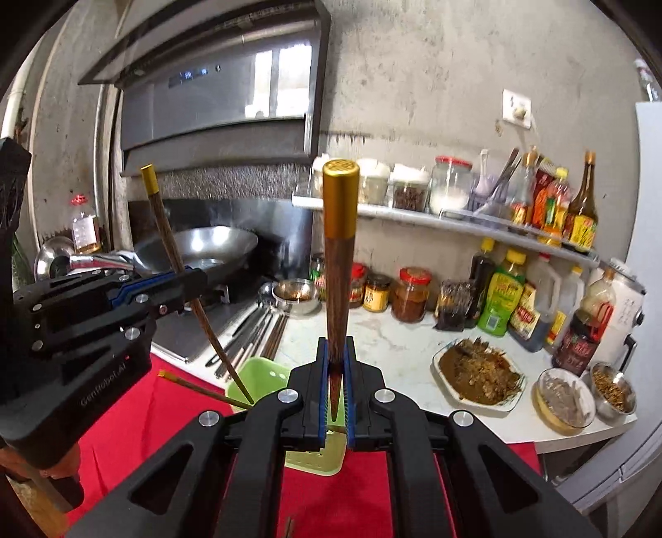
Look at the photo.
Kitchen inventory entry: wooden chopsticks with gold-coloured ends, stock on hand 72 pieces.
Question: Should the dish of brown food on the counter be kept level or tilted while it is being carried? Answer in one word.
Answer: Level

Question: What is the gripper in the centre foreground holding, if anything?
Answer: It is holding an upright brown chopstick with a gold-coloured end.

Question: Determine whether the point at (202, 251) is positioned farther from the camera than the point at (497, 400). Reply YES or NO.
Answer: YES.

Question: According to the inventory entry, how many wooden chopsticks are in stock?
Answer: 72 pieces

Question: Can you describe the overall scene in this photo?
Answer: This is a kitchen with a bare grey concrete wall, a range hood, and a wok on the stove. A white counter and the ledge above it hold many jars, bottles and bowls of food. Black gripper arms reach in from the foreground over a red surface and a green plastic container.

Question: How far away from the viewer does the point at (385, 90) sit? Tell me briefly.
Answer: The point at (385, 90) is at a depth of 0.497 meters.

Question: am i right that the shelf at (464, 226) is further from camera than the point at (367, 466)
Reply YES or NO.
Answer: YES.

